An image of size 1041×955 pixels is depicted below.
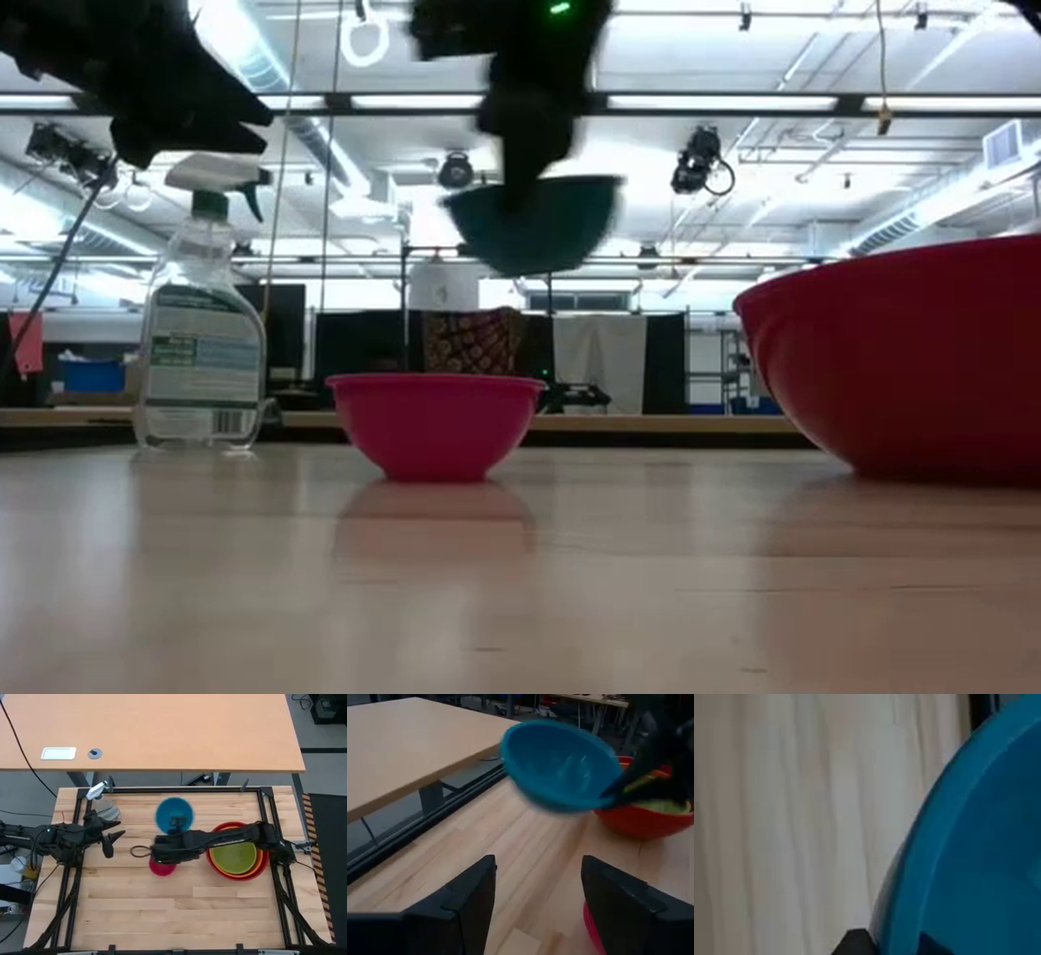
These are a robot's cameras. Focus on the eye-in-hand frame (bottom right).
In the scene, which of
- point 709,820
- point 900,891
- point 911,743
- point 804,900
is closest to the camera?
point 900,891

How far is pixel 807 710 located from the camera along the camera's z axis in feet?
1.05

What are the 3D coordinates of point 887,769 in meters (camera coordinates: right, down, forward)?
(0.013, -0.038, 0.368)

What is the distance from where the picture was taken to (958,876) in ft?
0.42

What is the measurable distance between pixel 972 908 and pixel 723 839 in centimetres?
17.5

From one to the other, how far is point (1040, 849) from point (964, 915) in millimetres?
33

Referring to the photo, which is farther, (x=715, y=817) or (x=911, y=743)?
(x=911, y=743)

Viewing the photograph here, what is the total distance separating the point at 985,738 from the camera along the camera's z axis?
10.8 cm

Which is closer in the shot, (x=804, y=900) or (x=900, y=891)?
(x=900, y=891)

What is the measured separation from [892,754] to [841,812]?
6.6cm

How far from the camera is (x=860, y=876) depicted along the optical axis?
0.34 meters

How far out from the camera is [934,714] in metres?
0.41

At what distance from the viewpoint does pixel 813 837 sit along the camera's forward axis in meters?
0.32

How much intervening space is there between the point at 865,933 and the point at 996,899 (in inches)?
1.95

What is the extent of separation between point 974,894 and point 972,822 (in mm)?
19

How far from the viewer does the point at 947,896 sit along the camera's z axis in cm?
12.5

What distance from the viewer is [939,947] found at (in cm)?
9.5

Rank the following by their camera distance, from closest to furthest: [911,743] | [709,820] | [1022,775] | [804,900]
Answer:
[1022,775], [709,820], [804,900], [911,743]

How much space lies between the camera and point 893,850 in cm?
36.5

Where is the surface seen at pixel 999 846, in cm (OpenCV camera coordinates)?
(3.4, 0.6, 13.9)

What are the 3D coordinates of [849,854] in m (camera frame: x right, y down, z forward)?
(-0.012, 0.020, 0.336)

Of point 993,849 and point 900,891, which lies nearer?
point 900,891
